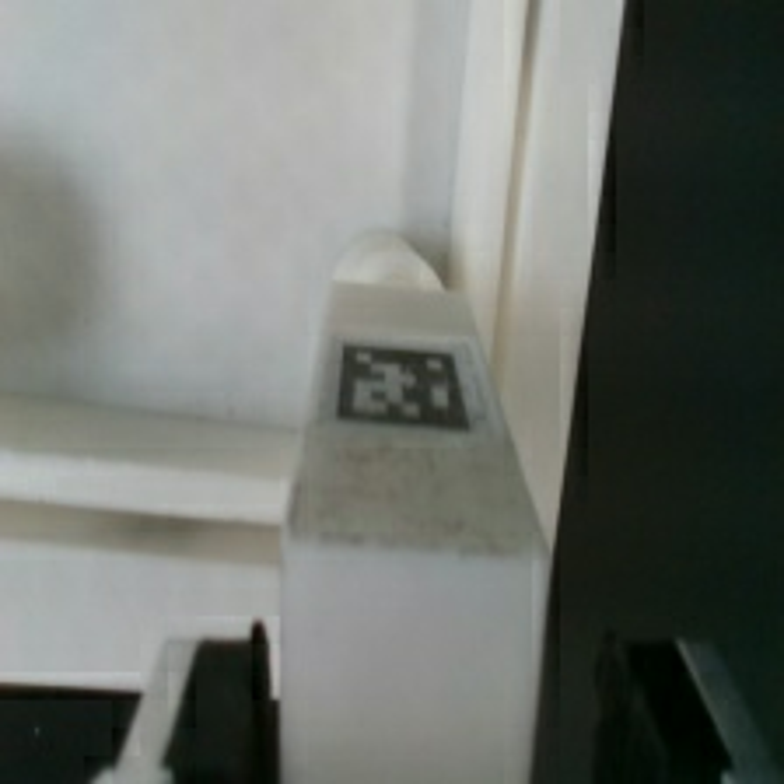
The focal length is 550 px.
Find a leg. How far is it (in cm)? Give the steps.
Location: (407, 526)
Edges: (288, 510), (533, 510)
Apparent span = 533 − 288 = 245 px
Real span ≈ 3.0 cm
Depth = focal length × real span ÷ apparent span = 550 × 3.0 ÷ 245 = 6.7 cm
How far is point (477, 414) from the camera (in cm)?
8.3
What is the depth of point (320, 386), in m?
0.085
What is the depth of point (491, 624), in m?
0.063
